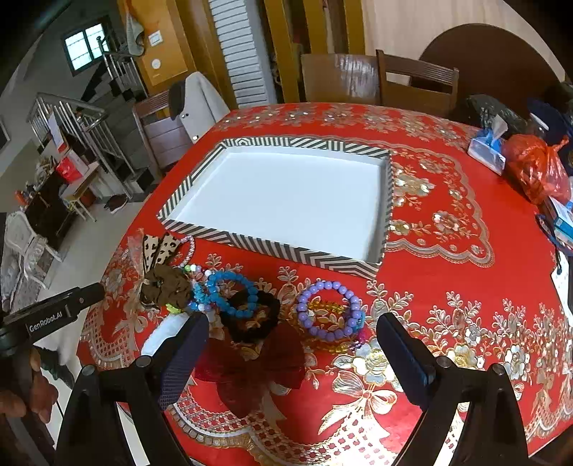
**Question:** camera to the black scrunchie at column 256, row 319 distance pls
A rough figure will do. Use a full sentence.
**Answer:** Seen from the camera, the black scrunchie at column 256, row 319 lies at a depth of 0.23 meters.

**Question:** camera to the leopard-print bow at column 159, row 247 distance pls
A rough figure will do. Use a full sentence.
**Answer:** Seen from the camera, the leopard-print bow at column 159, row 247 lies at a depth of 0.26 meters.

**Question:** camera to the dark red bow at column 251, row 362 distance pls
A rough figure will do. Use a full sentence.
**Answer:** Seen from the camera, the dark red bow at column 251, row 362 lies at a depth of 0.20 meters.

